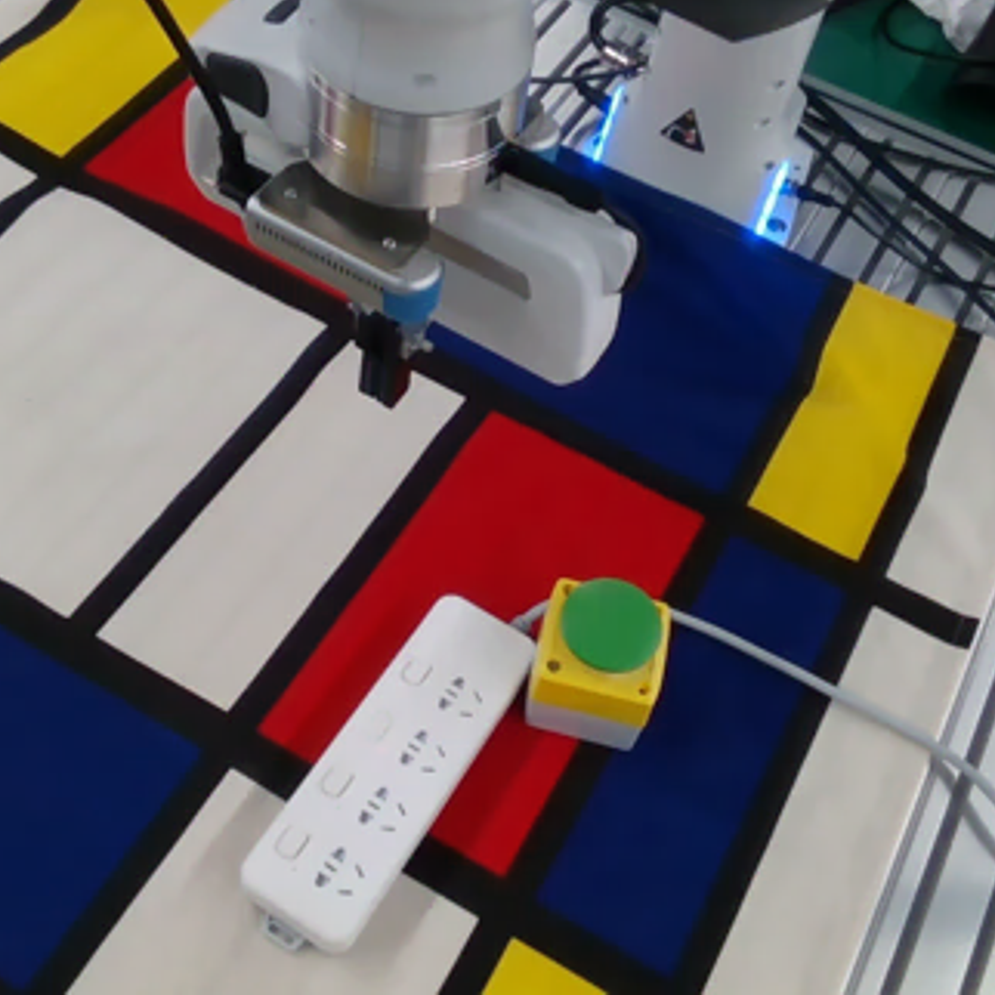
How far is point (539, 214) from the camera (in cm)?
53.6
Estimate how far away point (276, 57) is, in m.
0.513
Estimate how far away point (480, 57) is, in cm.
47.8
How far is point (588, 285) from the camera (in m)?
0.536
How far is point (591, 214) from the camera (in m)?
0.521
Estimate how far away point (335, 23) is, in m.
0.475
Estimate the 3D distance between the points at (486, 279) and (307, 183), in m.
0.088
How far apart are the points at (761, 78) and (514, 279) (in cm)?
52.3
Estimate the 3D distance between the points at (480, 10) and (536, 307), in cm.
13.1
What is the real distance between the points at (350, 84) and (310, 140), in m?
0.044
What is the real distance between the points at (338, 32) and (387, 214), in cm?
8.6
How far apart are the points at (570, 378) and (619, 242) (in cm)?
6.7
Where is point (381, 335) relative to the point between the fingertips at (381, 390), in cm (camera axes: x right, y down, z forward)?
0.3, -2.4, -4.8
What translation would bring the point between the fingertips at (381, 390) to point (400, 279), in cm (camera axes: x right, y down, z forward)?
1.4, -4.3, -9.8
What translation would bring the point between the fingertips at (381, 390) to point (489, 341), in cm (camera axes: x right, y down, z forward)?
5.1, -1.7, -10.2
